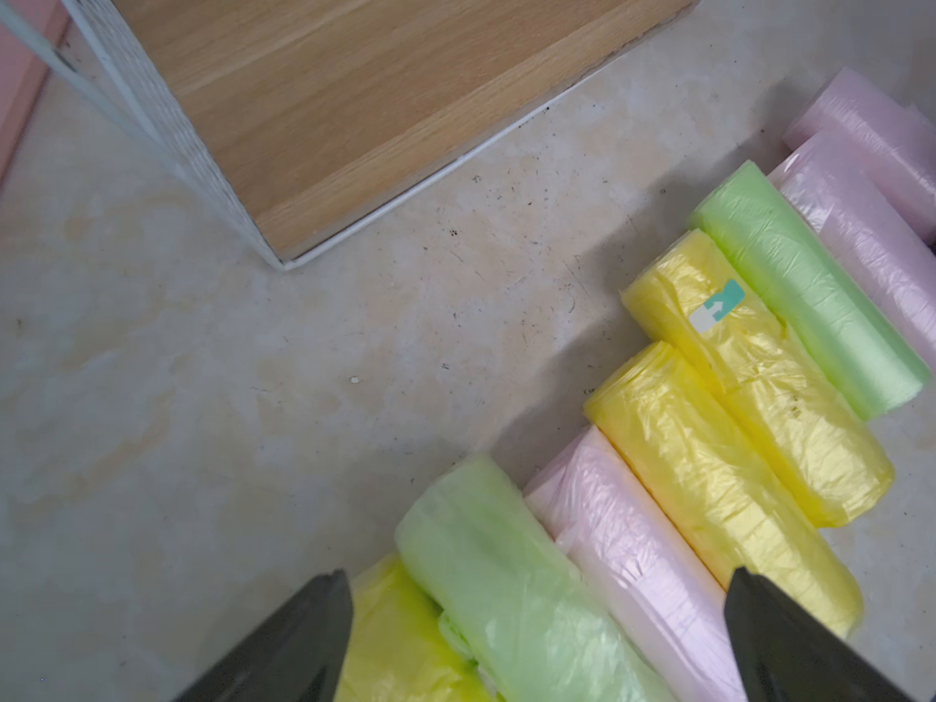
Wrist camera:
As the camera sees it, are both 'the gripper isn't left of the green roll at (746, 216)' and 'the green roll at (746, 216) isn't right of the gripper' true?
no
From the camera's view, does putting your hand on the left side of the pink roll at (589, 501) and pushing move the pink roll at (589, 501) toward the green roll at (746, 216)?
yes
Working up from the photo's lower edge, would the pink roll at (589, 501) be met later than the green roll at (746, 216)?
no
